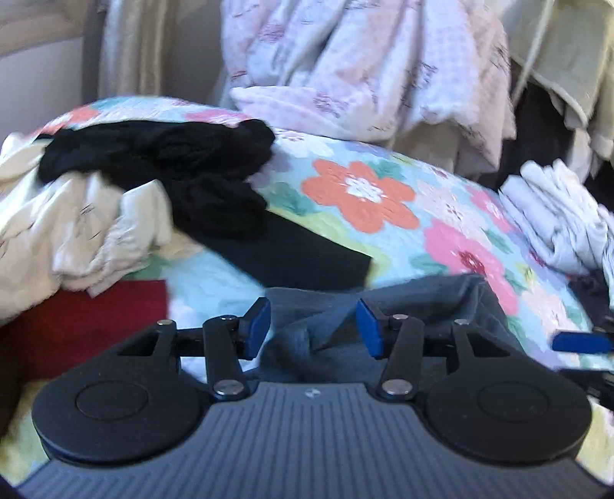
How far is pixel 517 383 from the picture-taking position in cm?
5.1

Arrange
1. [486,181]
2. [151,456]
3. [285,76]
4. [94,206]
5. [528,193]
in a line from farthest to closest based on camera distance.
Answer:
[486,181] → [285,76] → [528,193] → [94,206] → [151,456]

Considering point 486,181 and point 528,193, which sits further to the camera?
point 486,181

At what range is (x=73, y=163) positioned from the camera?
160mm

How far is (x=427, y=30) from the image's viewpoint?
48.5 cm

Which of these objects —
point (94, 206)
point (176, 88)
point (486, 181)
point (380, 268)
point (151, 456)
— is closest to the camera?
point (151, 456)

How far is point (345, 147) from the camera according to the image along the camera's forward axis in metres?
0.513

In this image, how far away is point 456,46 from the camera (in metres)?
0.456

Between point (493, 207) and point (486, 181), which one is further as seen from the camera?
point (486, 181)

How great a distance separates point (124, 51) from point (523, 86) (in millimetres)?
1321

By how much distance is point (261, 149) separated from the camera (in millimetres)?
346

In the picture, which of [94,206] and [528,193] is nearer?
[94,206]

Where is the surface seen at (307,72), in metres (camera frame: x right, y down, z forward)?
(-0.007, -0.380, 0.576)

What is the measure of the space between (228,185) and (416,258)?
213 mm

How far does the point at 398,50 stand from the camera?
1.686 feet

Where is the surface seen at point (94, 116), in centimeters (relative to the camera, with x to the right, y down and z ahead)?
(-38.8, -22.1, 37.1)

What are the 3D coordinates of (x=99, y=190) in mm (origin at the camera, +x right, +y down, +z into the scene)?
(-159, -37, 172)

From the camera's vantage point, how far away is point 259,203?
0.265m

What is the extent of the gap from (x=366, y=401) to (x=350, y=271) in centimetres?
21.2

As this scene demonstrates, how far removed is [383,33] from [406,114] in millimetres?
198

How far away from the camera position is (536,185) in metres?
0.492

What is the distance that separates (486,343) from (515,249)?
0.467 metres

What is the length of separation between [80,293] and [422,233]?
1.213 feet
